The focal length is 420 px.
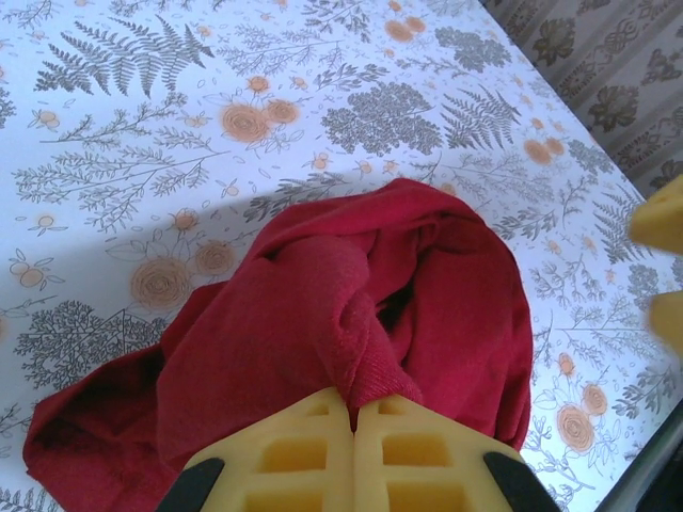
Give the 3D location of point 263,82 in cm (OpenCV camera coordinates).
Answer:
(-8.2, -17.4, 41.4)

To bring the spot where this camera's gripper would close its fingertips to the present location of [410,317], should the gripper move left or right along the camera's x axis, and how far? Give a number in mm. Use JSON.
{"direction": "right", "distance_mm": 35}

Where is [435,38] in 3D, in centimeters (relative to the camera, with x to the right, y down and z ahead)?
(12.4, -29.7, 56.4)

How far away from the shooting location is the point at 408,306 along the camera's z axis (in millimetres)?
242

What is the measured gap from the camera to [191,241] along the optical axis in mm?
315

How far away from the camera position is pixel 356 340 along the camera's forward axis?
0.091 meters

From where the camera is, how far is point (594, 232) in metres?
0.493

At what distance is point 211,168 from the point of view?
1.147 ft

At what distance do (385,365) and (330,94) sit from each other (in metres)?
0.404

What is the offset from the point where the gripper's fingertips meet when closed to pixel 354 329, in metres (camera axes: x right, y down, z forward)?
(0.000, -0.018, 0.001)

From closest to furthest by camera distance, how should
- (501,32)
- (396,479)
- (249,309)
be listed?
(396,479), (249,309), (501,32)

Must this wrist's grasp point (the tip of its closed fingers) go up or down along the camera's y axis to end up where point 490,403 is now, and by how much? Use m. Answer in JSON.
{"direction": "down", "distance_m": 0.057}

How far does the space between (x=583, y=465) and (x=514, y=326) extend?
0.564 feet

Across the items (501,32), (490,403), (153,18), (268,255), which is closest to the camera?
(268,255)

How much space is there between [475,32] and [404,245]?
50.1cm

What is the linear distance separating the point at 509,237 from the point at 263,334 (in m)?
0.365

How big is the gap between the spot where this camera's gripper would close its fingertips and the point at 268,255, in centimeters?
10.3

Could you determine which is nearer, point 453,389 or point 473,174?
point 453,389

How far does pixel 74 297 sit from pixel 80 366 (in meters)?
0.047

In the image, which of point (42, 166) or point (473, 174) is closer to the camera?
point (42, 166)

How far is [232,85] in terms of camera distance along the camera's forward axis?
0.399 m

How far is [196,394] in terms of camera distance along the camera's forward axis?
0.152 m

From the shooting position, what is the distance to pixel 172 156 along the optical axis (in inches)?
13.45

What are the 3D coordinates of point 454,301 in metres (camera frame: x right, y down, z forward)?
(0.065, 0.027, 0.247)

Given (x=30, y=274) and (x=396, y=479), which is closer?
(x=396, y=479)

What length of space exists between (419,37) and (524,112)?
0.566ft

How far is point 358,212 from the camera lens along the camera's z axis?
226mm
